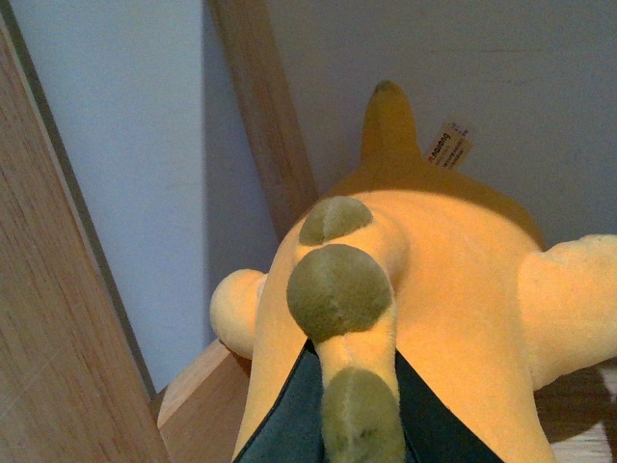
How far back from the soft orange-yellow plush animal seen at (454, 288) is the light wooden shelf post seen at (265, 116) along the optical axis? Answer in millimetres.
approx. 170 millimetres
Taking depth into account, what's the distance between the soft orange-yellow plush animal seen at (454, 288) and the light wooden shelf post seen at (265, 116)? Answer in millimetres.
approx. 214 millimetres
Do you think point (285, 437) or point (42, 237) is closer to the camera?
point (285, 437)
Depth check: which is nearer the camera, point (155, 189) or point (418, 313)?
point (418, 313)
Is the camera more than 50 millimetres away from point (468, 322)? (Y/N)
Y
